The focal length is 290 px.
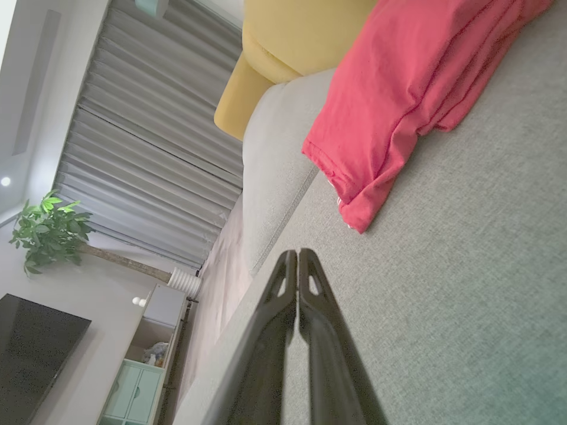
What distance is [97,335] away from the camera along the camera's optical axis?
2.580 metres

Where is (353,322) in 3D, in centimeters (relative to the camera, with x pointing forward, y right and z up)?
(19.7, 4.9, -7.7)

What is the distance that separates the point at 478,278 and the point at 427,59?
14.2 cm

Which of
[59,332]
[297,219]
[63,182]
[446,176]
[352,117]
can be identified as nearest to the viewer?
[446,176]

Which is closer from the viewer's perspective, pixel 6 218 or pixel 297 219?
pixel 297 219

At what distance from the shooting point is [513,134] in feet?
0.512

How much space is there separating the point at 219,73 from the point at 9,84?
1922 millimetres

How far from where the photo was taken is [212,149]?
3654 mm

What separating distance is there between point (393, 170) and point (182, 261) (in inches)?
166.59

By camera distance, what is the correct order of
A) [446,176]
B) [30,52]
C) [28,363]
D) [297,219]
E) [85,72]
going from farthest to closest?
[85,72], [30,52], [28,363], [297,219], [446,176]

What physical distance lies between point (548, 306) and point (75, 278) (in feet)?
12.212

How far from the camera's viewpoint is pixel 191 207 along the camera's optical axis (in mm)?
3867

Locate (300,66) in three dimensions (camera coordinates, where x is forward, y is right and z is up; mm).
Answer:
(1281, 75, 616)

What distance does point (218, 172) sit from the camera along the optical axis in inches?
147.80

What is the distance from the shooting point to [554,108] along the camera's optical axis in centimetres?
14.2

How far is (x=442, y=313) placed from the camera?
147 millimetres

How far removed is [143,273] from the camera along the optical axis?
3.446m

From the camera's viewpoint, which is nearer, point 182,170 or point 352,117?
point 352,117

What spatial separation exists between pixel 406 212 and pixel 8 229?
4257 mm

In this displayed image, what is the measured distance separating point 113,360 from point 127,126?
98.53 inches

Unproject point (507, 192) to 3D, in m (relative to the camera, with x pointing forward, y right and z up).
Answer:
(0.145, 0.115, 0.010)

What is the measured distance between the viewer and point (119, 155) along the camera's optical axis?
11.705ft
